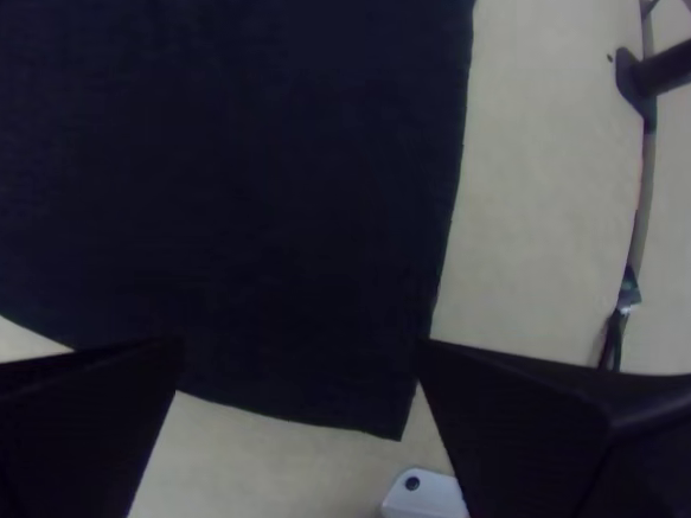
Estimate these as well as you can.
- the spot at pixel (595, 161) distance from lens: 21.5 centimeters
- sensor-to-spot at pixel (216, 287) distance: 15.9 centimeters
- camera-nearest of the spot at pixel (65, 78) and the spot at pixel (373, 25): the spot at pixel (65, 78)
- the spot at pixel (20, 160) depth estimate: 13.6 centimeters
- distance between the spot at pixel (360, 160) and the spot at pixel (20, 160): 15.5 centimeters
